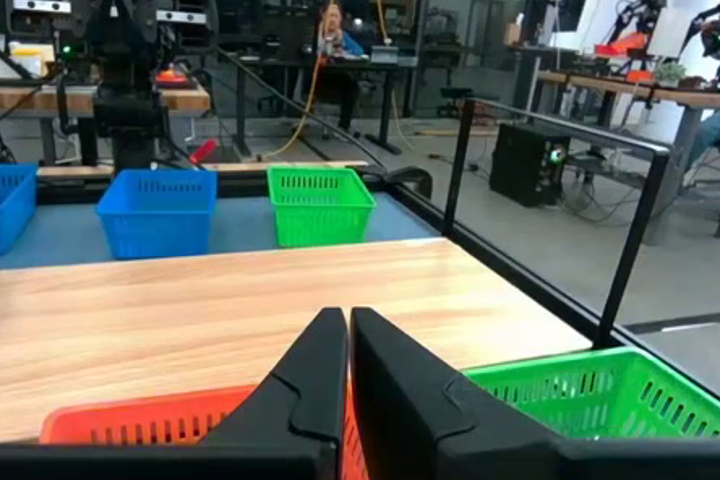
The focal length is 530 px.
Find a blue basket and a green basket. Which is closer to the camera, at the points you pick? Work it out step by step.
Blue basket: at (151, 216), depth ≈ 54.6 cm
Green basket: at (608, 394), depth ≈ 32.8 cm
Compare the depths: 32.8 < 54.6
Closer: green basket
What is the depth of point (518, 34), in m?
4.86
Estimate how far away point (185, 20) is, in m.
0.51
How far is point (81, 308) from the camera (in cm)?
36.0
